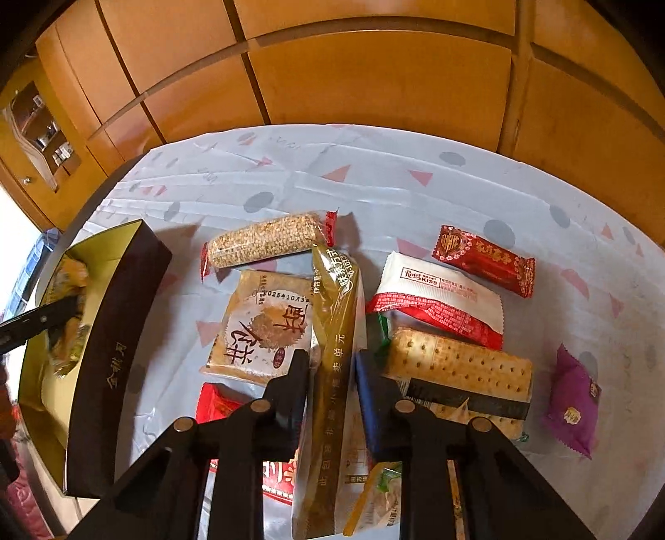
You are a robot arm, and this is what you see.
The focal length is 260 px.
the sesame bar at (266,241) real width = 0.03 metres
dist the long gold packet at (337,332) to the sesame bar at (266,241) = 0.10 metres
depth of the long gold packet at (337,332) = 0.12 metres
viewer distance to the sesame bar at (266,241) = 0.18 metres
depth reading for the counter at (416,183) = 0.22 metres
